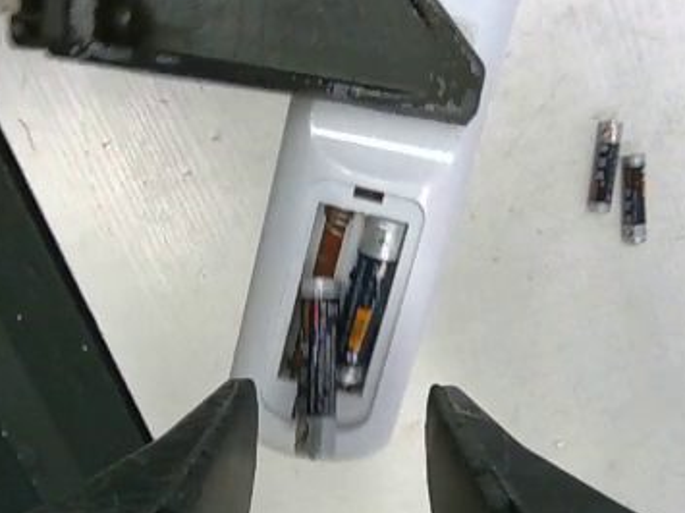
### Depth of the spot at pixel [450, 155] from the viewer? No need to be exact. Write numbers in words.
One hundred seventy-two millimetres

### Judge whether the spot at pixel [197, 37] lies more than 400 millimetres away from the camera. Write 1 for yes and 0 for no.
0

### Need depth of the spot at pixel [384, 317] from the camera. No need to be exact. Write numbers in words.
One hundred eighty-one millimetres

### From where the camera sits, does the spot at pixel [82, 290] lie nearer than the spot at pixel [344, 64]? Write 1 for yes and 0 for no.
0

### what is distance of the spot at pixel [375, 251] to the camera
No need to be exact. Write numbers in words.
One hundred seventy-seven millimetres

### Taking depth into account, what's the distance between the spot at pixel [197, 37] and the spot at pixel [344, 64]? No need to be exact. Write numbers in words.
Thirty millimetres

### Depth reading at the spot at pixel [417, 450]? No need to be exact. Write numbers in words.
Three hundred ninety-one millimetres

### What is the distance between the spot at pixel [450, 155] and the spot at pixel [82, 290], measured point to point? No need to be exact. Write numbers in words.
Two hundred fifty-four millimetres

